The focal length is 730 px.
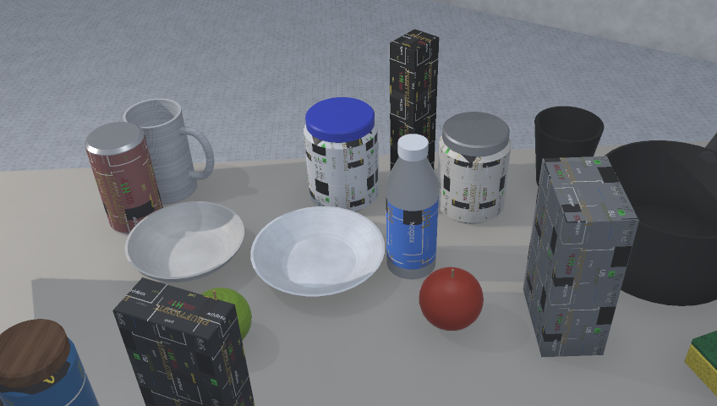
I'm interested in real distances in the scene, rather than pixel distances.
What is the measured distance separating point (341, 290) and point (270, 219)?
0.576 feet

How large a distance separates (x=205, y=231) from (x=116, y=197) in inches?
4.25

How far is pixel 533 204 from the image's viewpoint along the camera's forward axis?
894 millimetres

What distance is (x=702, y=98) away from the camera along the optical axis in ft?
8.546

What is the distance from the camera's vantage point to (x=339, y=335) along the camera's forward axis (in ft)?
2.420

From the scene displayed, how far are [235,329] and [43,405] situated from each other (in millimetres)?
151

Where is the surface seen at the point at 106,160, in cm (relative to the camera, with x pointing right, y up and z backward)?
(-27.9, 4.7, -80.3)

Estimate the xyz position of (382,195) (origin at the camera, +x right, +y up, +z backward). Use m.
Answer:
(0.030, 0.009, -0.917)

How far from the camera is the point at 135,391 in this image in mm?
691

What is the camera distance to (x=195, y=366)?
0.541m

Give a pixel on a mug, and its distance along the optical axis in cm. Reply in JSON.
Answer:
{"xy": [170, 147], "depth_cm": 87.3}

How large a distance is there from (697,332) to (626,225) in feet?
0.658

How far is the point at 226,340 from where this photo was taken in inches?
21.22

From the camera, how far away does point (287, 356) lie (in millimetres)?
718

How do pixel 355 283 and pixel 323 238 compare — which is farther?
pixel 323 238

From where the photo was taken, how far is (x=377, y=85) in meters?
2.755

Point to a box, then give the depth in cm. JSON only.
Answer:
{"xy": [413, 90], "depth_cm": 81.4}

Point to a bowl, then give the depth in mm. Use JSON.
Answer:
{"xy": [184, 241], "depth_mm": 854}

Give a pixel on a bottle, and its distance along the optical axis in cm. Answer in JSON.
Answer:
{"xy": [412, 211], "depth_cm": 73.8}

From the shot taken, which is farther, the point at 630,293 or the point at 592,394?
the point at 630,293
